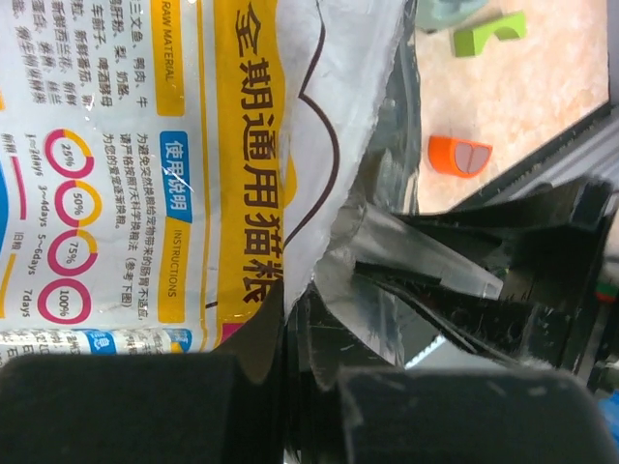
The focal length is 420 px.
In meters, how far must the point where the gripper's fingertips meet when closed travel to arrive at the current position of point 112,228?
0.08

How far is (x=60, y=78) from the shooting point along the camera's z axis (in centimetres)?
15.3

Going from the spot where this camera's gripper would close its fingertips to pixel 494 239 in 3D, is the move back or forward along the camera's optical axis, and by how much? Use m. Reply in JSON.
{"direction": "forward", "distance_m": 0.047}

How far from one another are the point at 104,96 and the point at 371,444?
0.548 feet

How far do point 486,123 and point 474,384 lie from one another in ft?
1.68

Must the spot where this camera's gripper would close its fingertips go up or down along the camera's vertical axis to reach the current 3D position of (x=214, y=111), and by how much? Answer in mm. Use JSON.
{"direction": "up", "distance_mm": 66}

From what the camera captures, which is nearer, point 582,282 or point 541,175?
point 582,282

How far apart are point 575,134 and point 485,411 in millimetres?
672

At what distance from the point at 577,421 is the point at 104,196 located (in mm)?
170

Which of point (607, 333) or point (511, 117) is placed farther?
point (511, 117)

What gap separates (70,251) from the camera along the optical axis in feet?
0.53

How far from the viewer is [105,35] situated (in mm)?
152

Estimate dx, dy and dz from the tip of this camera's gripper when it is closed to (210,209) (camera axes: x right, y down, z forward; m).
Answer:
(-0.035, -0.029, 0.019)

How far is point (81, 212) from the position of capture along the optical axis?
16.3cm

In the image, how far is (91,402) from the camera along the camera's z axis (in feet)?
0.10

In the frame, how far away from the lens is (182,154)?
166 mm

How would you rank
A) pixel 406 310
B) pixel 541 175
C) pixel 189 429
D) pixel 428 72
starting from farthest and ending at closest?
pixel 541 175 → pixel 406 310 → pixel 428 72 → pixel 189 429

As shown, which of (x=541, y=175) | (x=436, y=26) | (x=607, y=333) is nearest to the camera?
(x=607, y=333)

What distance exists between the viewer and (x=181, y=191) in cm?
16.8

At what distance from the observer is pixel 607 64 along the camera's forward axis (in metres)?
0.57

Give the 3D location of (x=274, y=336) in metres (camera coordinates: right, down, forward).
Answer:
(-0.008, 0.023, 0.091)

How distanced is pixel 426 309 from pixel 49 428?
0.644ft

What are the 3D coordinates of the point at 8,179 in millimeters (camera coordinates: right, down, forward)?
(-116, -20, 155)

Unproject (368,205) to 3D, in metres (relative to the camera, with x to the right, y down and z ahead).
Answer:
(0.031, -0.014, 0.222)

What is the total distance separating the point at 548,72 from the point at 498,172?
135 millimetres

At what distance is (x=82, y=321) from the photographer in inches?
6.36
